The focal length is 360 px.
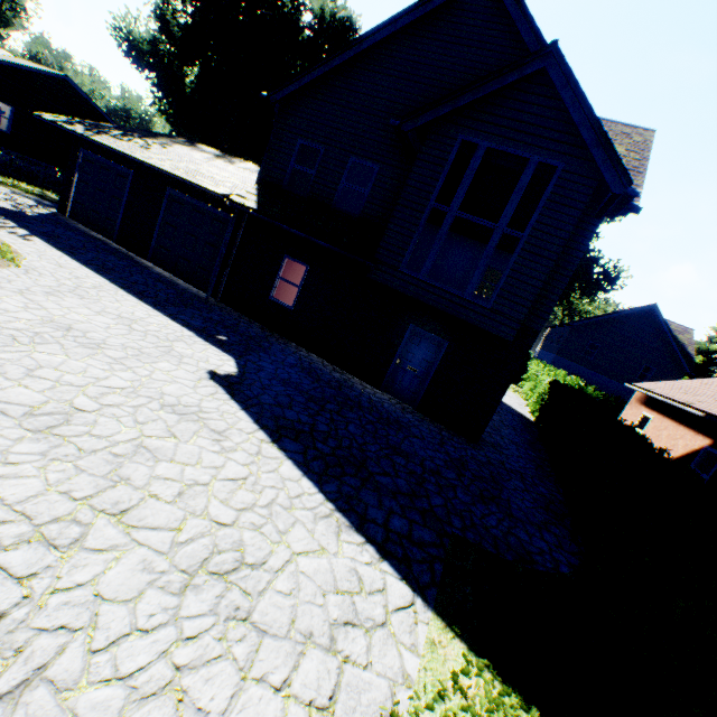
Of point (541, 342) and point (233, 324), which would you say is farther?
point (541, 342)

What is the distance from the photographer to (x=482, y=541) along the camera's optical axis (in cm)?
568

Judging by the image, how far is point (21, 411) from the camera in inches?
165

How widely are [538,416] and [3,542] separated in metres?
16.4

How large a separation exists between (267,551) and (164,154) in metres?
16.1

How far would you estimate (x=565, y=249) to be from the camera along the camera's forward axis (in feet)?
29.7

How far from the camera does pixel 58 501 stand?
3.35m

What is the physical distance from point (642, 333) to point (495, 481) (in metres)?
35.4

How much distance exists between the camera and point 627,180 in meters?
7.08

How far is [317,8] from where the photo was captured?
3347cm

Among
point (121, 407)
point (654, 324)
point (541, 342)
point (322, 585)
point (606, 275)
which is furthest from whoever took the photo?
point (541, 342)

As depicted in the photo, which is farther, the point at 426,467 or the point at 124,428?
the point at 426,467

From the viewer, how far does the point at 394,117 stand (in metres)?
10.4

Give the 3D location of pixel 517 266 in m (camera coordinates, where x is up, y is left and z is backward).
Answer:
(2.18, -3.73, -8.45)

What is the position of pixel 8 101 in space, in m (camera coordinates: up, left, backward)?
(15.48, 21.07, -21.58)

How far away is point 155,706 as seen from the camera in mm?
2322

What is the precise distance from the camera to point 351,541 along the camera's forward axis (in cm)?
446

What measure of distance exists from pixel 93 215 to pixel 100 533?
56.0ft

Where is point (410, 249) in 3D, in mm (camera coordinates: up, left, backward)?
(2852, -1360, -9359)

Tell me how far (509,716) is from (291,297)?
1587cm

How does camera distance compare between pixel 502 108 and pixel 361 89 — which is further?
pixel 361 89

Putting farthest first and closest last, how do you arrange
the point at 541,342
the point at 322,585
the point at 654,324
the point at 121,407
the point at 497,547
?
the point at 541,342, the point at 654,324, the point at 497,547, the point at 121,407, the point at 322,585

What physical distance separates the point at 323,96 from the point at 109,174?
10030 mm
